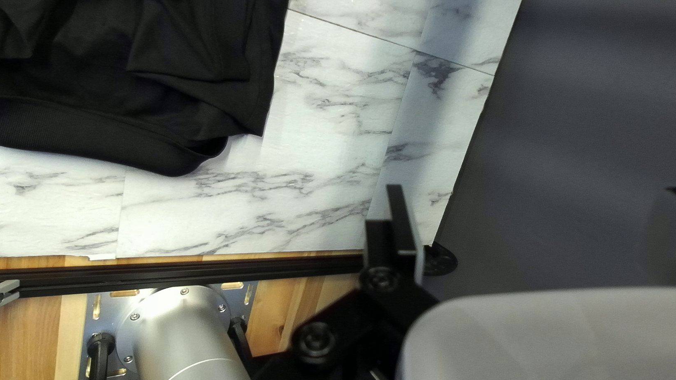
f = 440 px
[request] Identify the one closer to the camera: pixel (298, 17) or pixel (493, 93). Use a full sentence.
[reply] Comparing pixel (298, 17) with pixel (493, 93), the nearer to the camera is pixel (298, 17).
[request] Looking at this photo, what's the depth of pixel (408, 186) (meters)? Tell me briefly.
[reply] The depth at pixel (408, 186) is 0.621 metres.
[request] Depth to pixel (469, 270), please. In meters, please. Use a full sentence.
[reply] The estimated depth of pixel (469, 270) from the camera is 0.677 metres.
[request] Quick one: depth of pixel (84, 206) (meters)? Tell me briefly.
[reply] Measured from the camera, pixel (84, 206) is 0.408 metres away.
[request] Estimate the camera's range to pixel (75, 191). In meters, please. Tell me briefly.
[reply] The camera sees pixel (75, 191) at a depth of 0.399 metres.
